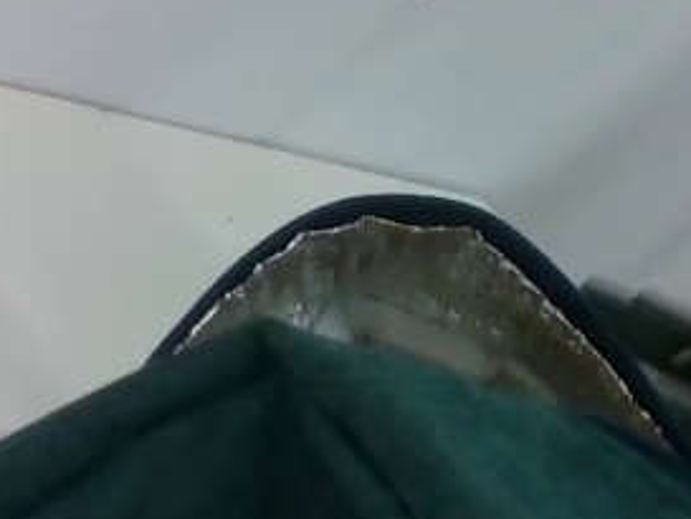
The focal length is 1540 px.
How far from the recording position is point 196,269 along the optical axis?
61.3cm

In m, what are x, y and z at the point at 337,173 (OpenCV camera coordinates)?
(-0.004, -0.043, 0.782)

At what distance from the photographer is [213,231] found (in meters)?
0.647

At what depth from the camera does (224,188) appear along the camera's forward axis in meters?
0.680

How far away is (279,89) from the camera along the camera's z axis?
2.187 ft

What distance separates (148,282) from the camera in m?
0.577

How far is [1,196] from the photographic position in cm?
53.5

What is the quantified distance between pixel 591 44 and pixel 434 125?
91mm

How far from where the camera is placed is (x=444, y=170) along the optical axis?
850 millimetres

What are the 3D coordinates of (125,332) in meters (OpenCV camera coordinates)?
(-0.077, 0.026, 0.542)

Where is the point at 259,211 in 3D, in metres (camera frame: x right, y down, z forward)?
(-0.039, -0.021, 0.696)

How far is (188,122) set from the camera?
0.651 m

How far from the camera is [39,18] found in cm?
53.3
